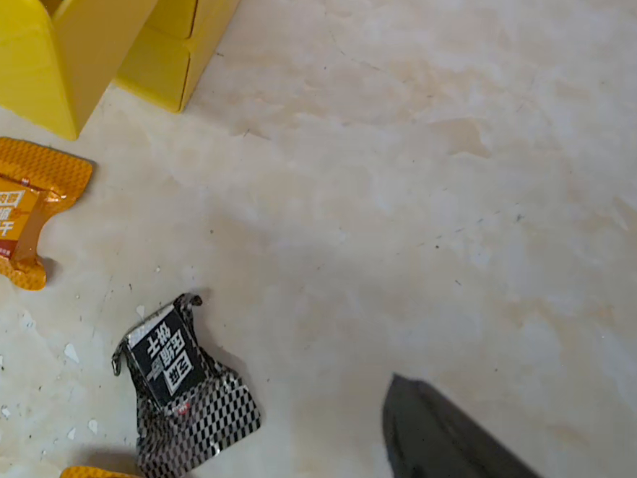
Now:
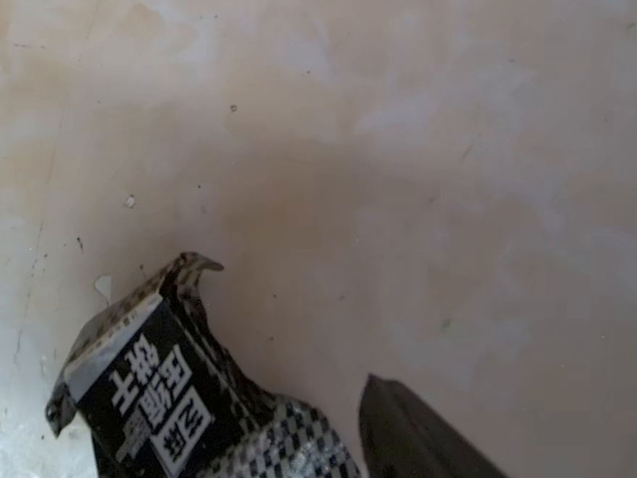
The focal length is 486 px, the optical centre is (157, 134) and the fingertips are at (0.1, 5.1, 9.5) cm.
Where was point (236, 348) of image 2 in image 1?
[205, 345]
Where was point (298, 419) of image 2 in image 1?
[234, 379]
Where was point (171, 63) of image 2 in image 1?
[183, 206]
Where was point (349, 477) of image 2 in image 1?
[255, 417]
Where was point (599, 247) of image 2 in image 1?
[377, 320]
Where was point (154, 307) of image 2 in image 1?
[170, 310]
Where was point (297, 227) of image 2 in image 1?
[238, 291]
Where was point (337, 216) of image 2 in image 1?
[257, 289]
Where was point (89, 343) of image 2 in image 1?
[133, 330]
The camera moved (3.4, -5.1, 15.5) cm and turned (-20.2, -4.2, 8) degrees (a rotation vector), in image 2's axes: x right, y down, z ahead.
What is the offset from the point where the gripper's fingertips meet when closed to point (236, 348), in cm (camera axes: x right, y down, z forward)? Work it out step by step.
In image 1: (205, 345)
Lens distortion: small
Without the rotation = (205, 345) rotated by (20.2, 4.2, -8) degrees = (252, 153)
Parallax in y = 153 - 348 = -195 px
Pixels from centre = 153 - 134 = 19 px
Depth = (focal length * move down - pixels from centre * move ahead) / parallax = (486 * (-5.1) - 19 * 15.5) / (-195) = (-2478.6 - 294.5) / (-195) = -2773.1 / (-195) = 14.2 cm
Right of the camera ~ 2.3 cm
Down from the camera ~ 5.8 cm
Offset = (right, down, depth) - fingertips = (2.3, 5.8, 14.2) - (0.1, 5.1, 9.5) = (2.2, 0.7, 4.7) cm
Between the fingers? no
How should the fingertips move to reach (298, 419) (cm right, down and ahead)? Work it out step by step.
In image 1: (234, 379)
Lens distortion: small
Without the rotation = (234, 379) rotated by (20.2, 4.2, -8) degrees = (281, 178)
Parallax in y = 178 - 419 = -241 px
Pixels from centre = 178 - 134 = 44 px
Depth = (focal length * move down - pixels from centre * move ahead) / parallax = (486 * (-5.1) - 44 * 15.5) / (-241) = (-2478.6 - 682) / (-241) = -3160.6 / (-241) = 13.1 cm
Right of the camera ~ 3.8 cm
Down from the camera ~ 7.2 cm
Offset = (right, down, depth) - fingertips = (3.8, 7.2, 13.1) - (0.1, 5.1, 9.5) = (3.7, 2.1, 3.6) cm
Between the fingers? no
